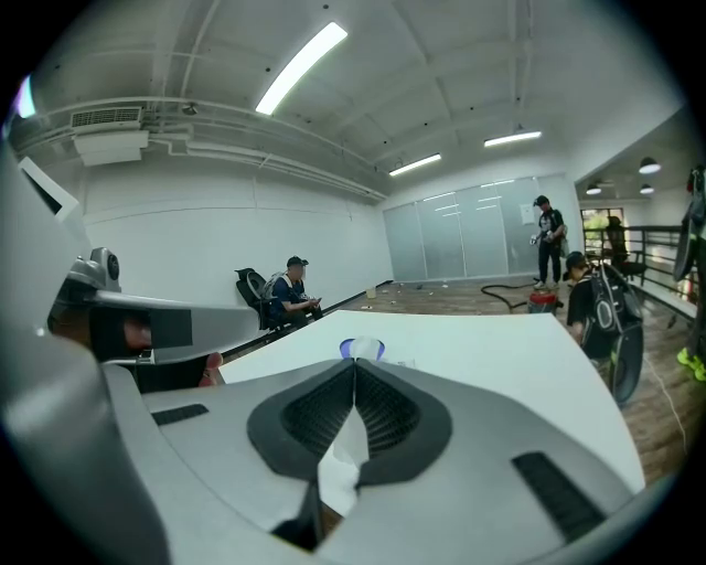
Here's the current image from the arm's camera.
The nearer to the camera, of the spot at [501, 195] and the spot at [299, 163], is the spot at [299, 163].
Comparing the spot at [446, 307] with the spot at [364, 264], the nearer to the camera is the spot at [446, 307].
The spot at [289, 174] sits 2.77 m from the camera.
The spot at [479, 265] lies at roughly 3.49 m from the camera.
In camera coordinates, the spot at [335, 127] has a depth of 2.49 m.
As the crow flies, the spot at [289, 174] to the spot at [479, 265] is 4.65 m.
